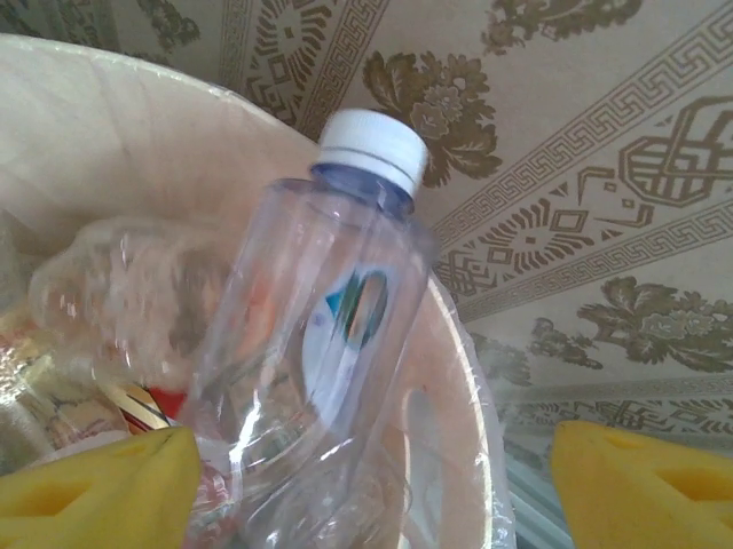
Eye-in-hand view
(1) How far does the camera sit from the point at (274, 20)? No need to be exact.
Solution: Roughly 19 centimetres
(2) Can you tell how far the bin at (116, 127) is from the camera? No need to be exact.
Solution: Roughly 17 centimetres
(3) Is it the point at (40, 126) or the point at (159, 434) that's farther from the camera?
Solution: The point at (40, 126)
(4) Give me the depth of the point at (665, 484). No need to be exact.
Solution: Roughly 6 centimetres
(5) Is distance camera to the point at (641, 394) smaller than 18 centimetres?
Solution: Nope
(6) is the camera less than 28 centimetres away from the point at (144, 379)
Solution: Yep
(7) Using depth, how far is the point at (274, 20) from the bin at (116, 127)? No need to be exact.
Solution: Roughly 8 centimetres
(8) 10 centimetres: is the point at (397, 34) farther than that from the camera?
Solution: Yep
